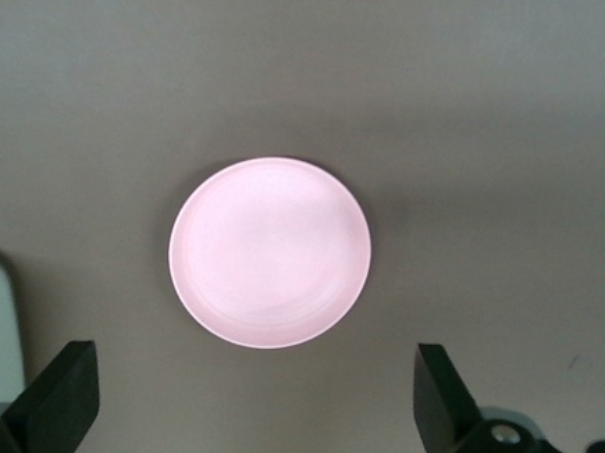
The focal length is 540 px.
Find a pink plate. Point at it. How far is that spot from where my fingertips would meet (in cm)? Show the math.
Where the fingertips would meet: at (255, 376), depth ≈ 16.4 cm
Pink plate: at (271, 242), depth ≈ 55.2 cm
Forward = object depth - fingertip depth = 55.2 - 16.4 = 38.8 cm
Right of the fingertips ≈ -0.8 cm
Down from the fingertips ≈ 0.9 cm
Total distance = sqrt(forward^2 + right^2 + down^2) = sqrt(38.8^2 + (-0.8)^2 + 0.9^2) = 38.8 cm
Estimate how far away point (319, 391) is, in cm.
59.2
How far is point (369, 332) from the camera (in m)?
0.584
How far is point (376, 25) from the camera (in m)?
0.525
